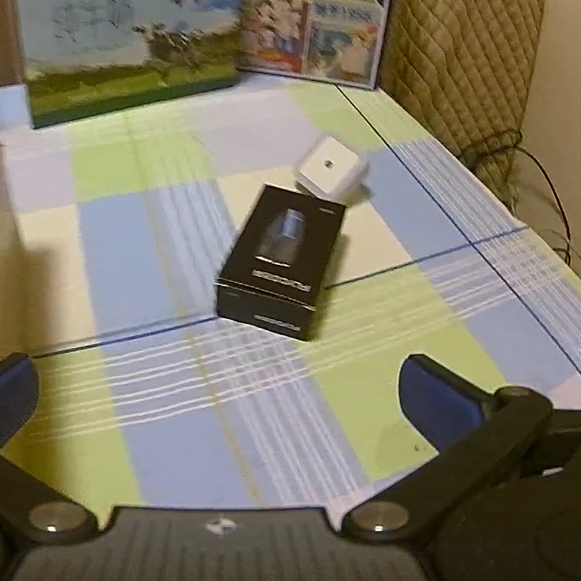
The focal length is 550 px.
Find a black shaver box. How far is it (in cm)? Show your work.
Position in the image: (277, 264)
Opposite edges: (233, 246), (326, 273)
Size in the image = √((326 - 233)² + (273 - 246)²) = 97 px
Real size ≈ 7.6 cm
Depth = focal length × real size / size in the image = 550 × 7.6 / 97 = 43.1 cm
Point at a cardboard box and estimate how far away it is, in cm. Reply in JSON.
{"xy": [125, 18], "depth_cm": 59.6}
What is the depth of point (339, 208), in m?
0.482
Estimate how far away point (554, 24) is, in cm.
89.1
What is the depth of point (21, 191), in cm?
55.1
